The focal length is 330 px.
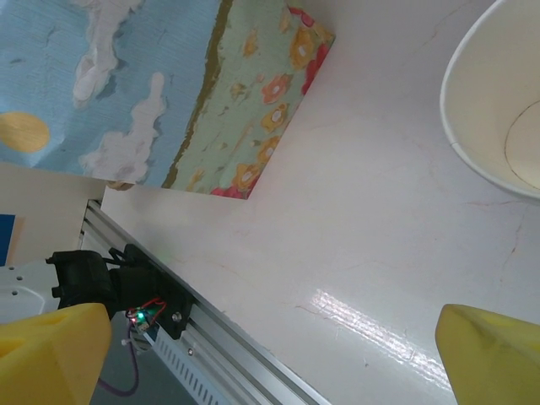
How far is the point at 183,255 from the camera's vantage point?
485 millimetres

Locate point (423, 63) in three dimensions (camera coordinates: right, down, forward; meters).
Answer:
(0.136, -0.122, 0.289)

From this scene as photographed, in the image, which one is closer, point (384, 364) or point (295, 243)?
point (384, 364)

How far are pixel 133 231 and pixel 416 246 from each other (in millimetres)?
476

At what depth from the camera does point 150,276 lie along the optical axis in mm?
497

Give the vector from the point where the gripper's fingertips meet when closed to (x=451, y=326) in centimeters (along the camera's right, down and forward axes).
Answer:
(4.7, -0.1, -0.7)

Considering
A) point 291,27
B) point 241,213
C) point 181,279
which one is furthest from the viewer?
point 181,279

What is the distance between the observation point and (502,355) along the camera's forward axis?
0.227 ft

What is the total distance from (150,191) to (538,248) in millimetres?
514

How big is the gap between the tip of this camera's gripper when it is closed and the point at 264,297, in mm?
294

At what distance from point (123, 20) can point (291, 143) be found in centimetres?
20.5

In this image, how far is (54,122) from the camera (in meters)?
0.23

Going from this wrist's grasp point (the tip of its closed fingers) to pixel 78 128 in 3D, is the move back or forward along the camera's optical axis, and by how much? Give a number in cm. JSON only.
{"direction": "forward", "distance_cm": 14.1}

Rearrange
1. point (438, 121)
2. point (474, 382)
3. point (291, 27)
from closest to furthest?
point (474, 382), point (438, 121), point (291, 27)

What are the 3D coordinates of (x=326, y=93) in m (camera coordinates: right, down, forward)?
(0.062, -0.116, 0.351)

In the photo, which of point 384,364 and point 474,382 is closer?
point 474,382

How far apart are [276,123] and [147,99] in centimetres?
15.1

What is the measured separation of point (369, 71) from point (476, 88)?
7.31 inches

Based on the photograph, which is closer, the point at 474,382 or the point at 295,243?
the point at 474,382

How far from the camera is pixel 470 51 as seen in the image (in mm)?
137

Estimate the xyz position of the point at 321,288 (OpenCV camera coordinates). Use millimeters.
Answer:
(53, 87, 333)

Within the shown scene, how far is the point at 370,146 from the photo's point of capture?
1.028 feet

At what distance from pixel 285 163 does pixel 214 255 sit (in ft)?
0.52

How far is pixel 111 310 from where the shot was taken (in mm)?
438

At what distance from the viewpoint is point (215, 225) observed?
0.45m

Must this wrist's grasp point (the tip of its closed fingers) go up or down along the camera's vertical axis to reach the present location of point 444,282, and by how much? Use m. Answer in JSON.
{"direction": "down", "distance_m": 0.030}

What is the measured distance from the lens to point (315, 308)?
0.34 metres
